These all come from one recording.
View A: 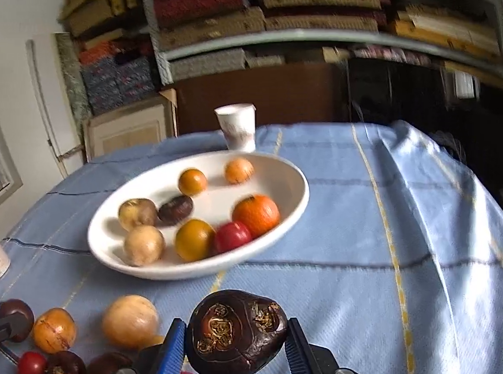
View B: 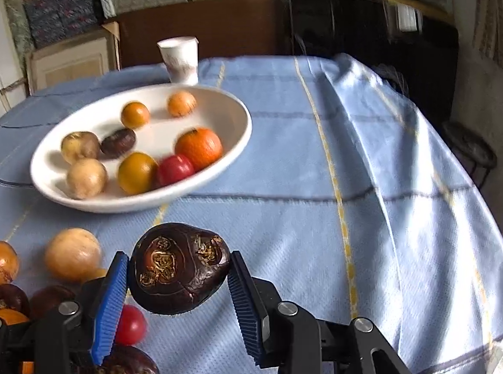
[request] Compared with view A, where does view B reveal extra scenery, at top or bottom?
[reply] bottom
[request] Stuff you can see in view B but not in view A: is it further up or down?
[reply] down
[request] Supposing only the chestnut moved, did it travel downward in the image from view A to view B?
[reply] no
